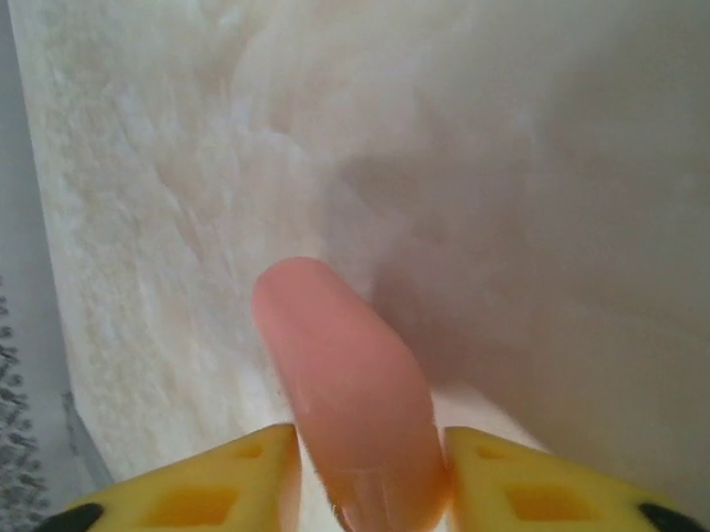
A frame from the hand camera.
| front-most of the spot at pixel (449,374), the spot at pixel (157,498) | The spot at pixel (157,498). |
| range to the coral-pink charging case at (342,385) | 7.9 cm. |
| the spot at pixel (480,115) depth | 9.1 cm. |
| farther object (the spot at pixel (431,191) | the spot at pixel (175,349)) | The spot at pixel (175,349). |
| Euclidean distance the coral-pink charging case at (342,385) to the spot at pixel (157,498) | 3.0 cm. |
